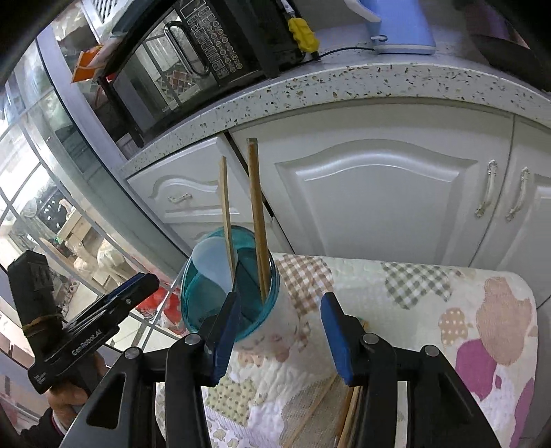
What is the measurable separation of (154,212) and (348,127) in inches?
25.44

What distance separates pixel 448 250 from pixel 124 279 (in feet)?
6.083

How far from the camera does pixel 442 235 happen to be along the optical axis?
0.992 feet

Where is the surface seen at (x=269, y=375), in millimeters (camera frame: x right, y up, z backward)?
(-11, -173, -244)

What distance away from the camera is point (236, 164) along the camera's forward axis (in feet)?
1.146

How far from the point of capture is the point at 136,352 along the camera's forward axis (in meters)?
0.064

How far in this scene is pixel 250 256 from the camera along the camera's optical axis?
0.241 metres

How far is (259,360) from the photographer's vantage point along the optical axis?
262mm

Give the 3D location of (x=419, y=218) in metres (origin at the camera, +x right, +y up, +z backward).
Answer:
(0.240, 0.044, -0.300)

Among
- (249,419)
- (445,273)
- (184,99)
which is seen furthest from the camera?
(184,99)

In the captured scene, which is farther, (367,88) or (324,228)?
(324,228)

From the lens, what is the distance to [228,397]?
236mm

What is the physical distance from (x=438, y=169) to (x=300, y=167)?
0.703 ft

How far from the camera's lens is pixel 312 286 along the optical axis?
0.306 m

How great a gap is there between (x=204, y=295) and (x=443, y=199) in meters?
0.368

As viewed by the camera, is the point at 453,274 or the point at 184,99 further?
the point at 184,99

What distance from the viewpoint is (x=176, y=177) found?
1.405 feet
